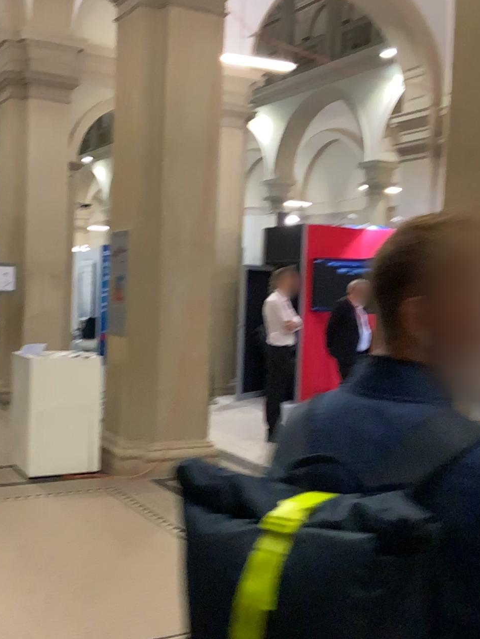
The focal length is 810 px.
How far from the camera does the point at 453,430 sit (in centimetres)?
111

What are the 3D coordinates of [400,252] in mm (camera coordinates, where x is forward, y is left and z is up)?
(1195, -235, 98)

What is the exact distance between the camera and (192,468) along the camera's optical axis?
117 cm

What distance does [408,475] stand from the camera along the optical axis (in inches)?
43.1

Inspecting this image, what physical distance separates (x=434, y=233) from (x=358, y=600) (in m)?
0.53

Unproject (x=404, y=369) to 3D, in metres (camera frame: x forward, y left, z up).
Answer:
(1.19, -0.24, -0.07)

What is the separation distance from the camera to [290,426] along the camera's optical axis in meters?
1.26

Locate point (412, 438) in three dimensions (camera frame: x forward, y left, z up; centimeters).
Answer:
(111, -23, -16)

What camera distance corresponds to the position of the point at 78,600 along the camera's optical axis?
4034 millimetres

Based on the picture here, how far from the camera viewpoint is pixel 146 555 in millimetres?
4768

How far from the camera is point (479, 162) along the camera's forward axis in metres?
3.54

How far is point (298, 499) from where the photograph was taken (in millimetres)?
1067

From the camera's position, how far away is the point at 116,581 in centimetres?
431
